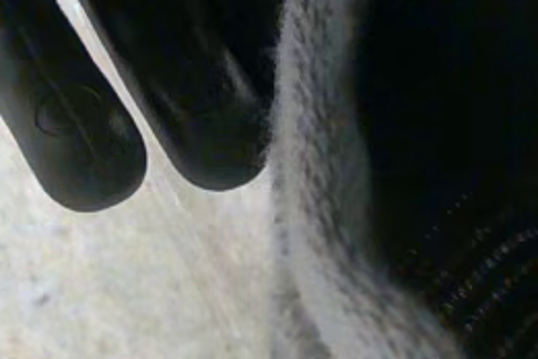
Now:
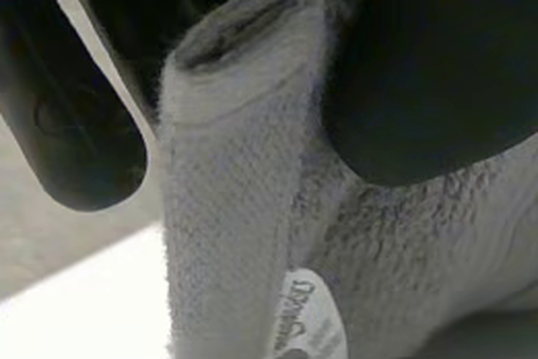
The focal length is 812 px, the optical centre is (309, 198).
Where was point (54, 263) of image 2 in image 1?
out of view
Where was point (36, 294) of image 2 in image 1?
out of view
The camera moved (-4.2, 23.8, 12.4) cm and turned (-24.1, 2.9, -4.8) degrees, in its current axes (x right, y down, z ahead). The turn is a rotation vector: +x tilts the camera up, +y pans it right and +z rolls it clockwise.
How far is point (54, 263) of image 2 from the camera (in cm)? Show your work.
Match in image 1: out of view, so can't triangulate
Depth: about 62.7 cm
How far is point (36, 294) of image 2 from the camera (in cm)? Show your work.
Match in image 1: out of view, so can't triangulate
Depth: about 58.5 cm
